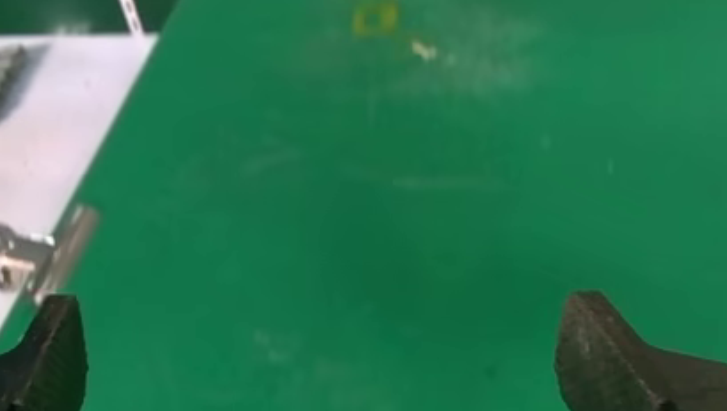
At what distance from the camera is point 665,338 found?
0.384m

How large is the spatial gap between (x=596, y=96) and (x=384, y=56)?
142 mm

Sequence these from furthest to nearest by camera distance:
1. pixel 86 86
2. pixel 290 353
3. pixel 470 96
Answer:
pixel 86 86 > pixel 470 96 > pixel 290 353

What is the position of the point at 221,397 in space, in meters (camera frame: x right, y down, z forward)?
(-0.069, 0.093, 0.365)

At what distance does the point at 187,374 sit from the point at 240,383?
1.11 inches

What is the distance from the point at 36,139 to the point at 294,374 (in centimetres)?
43.4

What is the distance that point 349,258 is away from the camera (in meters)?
0.426

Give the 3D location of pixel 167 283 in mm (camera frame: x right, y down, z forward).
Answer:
(-109, 43, 417)

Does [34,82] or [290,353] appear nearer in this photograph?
[290,353]

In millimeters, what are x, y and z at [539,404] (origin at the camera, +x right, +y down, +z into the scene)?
(79, 92, 360)

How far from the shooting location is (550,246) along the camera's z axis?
42.8 cm

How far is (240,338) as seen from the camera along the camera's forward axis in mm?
390

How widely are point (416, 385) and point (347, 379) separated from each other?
0.033 meters

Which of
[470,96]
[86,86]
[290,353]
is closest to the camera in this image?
[290,353]

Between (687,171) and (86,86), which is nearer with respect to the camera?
(687,171)

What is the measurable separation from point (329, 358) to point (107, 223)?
16.8 centimetres

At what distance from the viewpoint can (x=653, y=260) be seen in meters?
0.419

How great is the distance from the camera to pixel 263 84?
541mm

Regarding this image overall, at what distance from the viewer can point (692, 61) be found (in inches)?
21.10

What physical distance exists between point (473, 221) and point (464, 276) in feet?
0.133

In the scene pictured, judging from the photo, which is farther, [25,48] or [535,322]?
[25,48]

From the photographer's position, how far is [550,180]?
0.463 m

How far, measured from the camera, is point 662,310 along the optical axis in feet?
1.299
